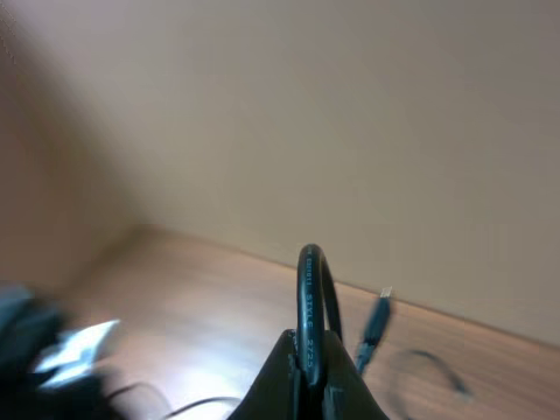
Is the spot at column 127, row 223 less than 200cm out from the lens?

yes

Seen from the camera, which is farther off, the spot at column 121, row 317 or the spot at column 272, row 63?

the spot at column 121, row 317

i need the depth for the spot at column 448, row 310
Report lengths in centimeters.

68.2cm

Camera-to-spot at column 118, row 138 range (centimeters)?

88.3cm

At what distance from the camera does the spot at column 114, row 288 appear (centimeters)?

95.7cm

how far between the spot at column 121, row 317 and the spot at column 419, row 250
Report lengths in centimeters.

66.8cm

